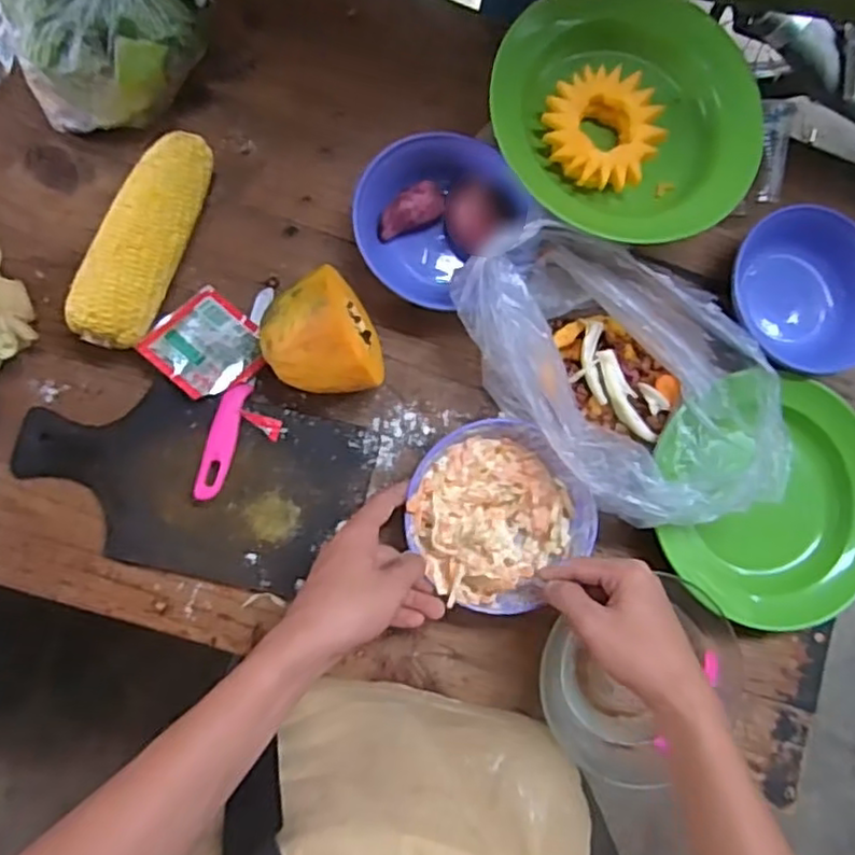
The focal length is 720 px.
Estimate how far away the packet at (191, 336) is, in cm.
56.8
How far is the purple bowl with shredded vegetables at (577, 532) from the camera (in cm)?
56.7
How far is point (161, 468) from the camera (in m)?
0.55
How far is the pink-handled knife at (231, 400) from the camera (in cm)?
56.9
